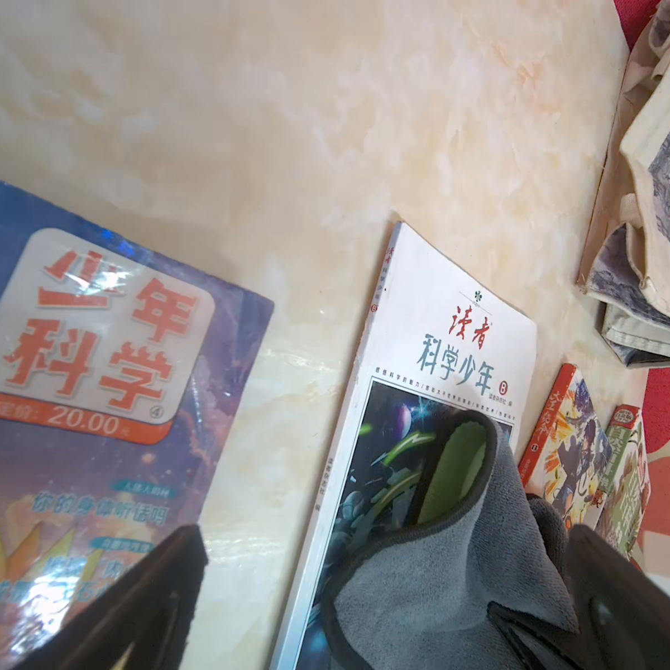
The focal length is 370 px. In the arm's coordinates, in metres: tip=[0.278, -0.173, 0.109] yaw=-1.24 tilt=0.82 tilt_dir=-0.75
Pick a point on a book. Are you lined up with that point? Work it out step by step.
Book: pixel (58, 357)
Where the gripper would land if lowered straight down: (236, 433)
Error right in the image: about -0.056 m
Error up in the image: about 0.041 m
Image right, in the arm's axes = (cos(yaw), sin(yaw)) = (cos(-1.24), sin(-1.24)) = (0.325, -0.946)
Image up, in the arm's axes = (-sin(yaw), cos(yaw)) = (0.946, 0.325)
Move = error right * image right + error up * image up = -0.056 * (0.325, -0.946) + 0.041 * (0.946, 0.325) = (0.021, 0.066) m
Target = tip + move = (0.278, -0.173) + (0.021, 0.066) = (0.299, -0.107) m
Distance to move = sqrt(0.021^2 + 0.066^2) = 0.069 m
Lined up (within 0.02 m)? 0.069 >= 0.02, so no
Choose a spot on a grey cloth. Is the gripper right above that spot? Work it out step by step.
Grey cloth: pixel (404, 606)
Where the gripper would land if lowered straight down: (236, 433)
Error right in the image: about 0.077 m
Error up in the image: about -0.107 m
Image right, in the arm's axes = (cos(yaw), sin(yaw)) = (cos(-1.24), sin(-1.24)) = (0.325, -0.946)
Image up, in the arm's axes = (-sin(yaw), cos(yaw)) = (0.946, 0.325)
Move = error right * image right + error up * image up = 0.077 * (0.325, -0.946) + (-0.107) * (0.946, 0.325) = (-0.076, -0.108) m
Target = tip + move = (0.278, -0.173) + (-0.076, -0.108) = (0.202, -0.281) m
Distance to move = sqrt((-0.076)^2 + (-0.108)^2) = 0.132 m
Lined up (within 0.02 m)? 0.132 >= 0.02, so no
